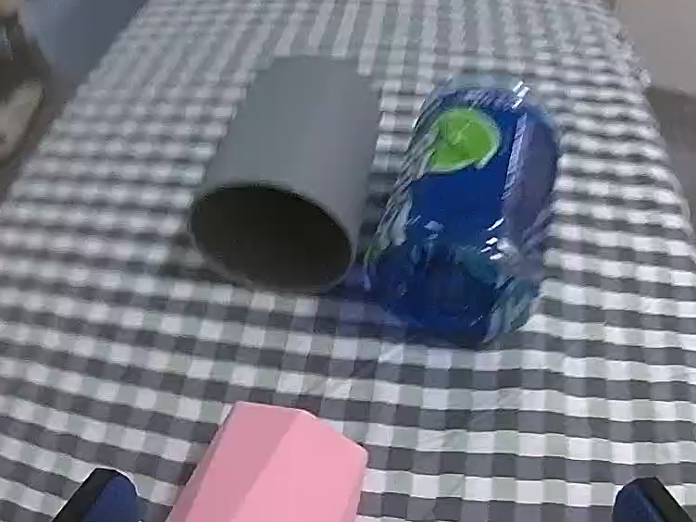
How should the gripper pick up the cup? Close the jaws gently across the sides of its round body, since it is lying down and could roll.
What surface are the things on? They are on a table covered with a black, grey and white checkered cloth.
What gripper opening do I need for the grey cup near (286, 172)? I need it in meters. ~0.065 metres.
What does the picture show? A grey cup lying on its side, a blue plastic-wrapped package with a green spot, and a pink faceted object sit on a checkered cloth.
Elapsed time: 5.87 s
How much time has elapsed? 5.87 seconds have elapsed.
